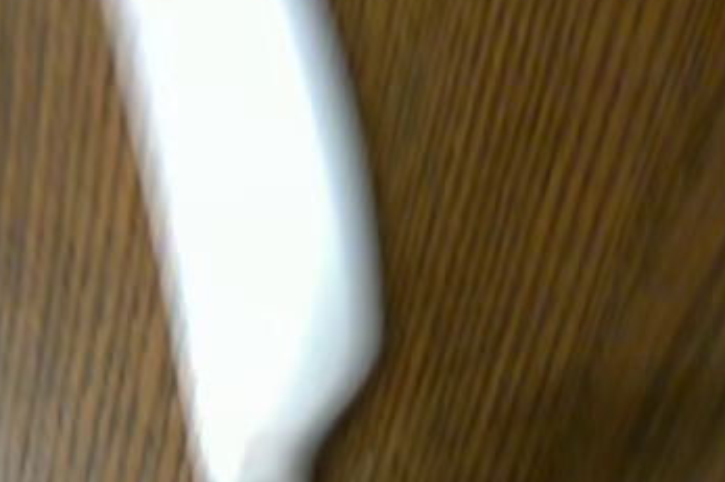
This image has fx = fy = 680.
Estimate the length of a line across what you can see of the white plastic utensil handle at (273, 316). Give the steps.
True size ≈ 2.6 cm
Edges: (174, 333), (376, 299)
Size in the image = √((376 - 174)² + (333 - 299)²) = 205 px
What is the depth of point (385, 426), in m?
0.092
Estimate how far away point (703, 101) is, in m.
0.084
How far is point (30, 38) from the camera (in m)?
0.073
